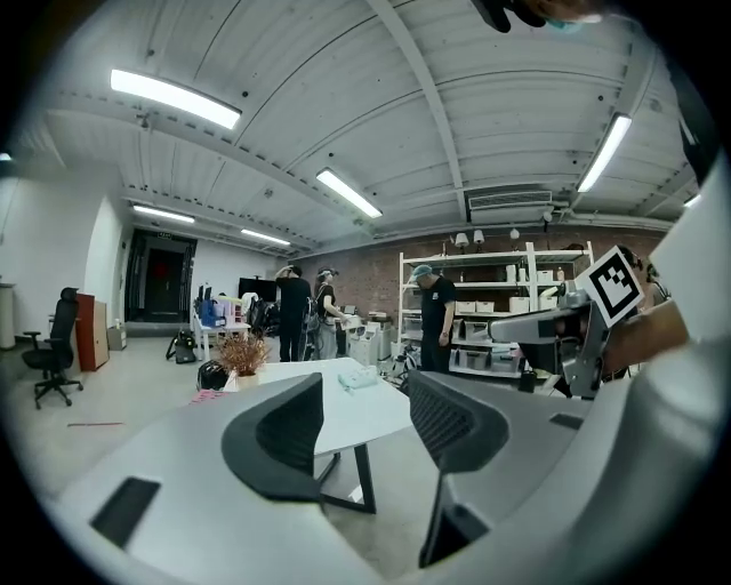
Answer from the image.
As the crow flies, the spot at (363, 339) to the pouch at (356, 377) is 82.3 in.
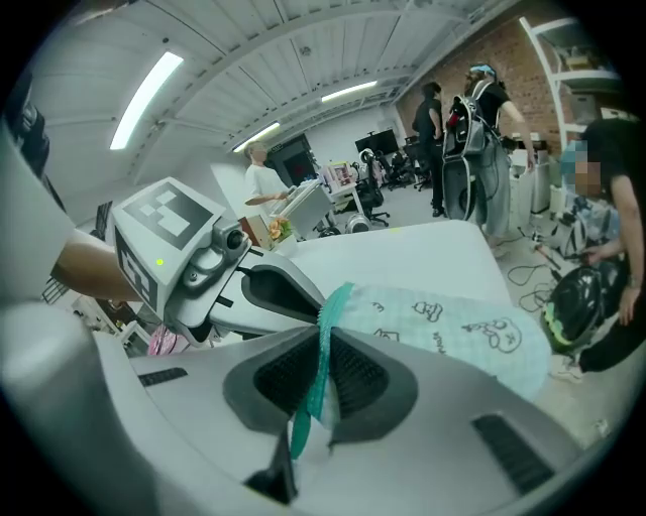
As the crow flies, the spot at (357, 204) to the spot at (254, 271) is 74.6 in.
